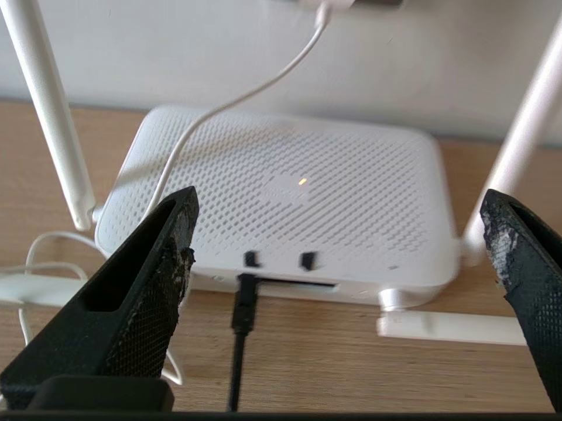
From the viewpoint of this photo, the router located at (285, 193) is 22.7 cm away.
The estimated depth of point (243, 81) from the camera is 30.8 cm.
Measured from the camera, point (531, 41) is 28.4 cm away.
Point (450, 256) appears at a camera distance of 20.7 cm.
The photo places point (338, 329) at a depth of 21.8 cm.
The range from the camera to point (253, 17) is 27.3 cm.
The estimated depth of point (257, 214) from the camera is 22.3 cm.
